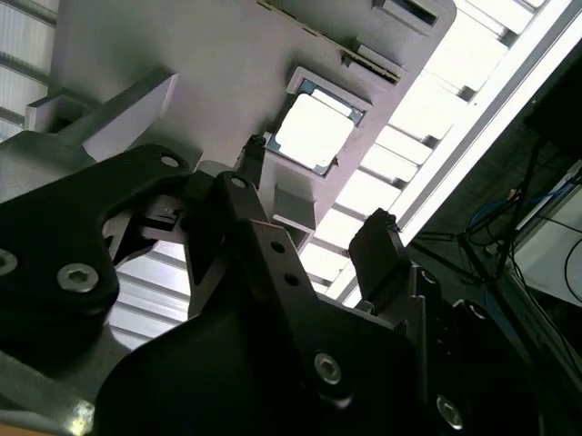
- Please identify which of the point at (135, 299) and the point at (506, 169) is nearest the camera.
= point at (135, 299)
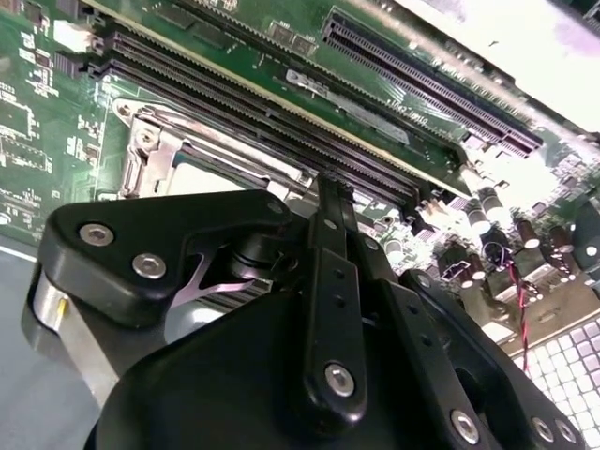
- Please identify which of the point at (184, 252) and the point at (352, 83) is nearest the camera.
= point at (184, 252)
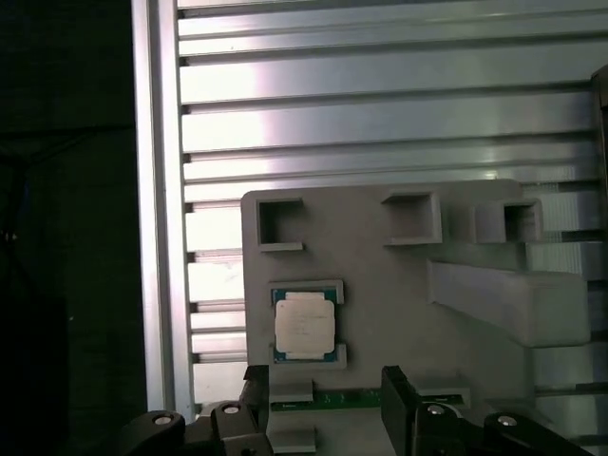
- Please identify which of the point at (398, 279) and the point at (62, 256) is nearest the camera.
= point at (398, 279)
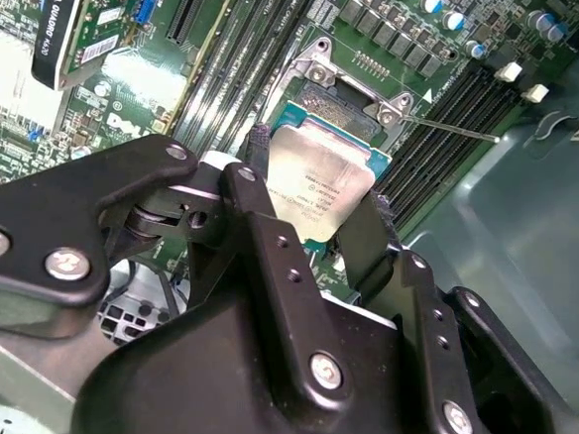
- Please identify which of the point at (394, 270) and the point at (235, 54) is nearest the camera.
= point at (394, 270)
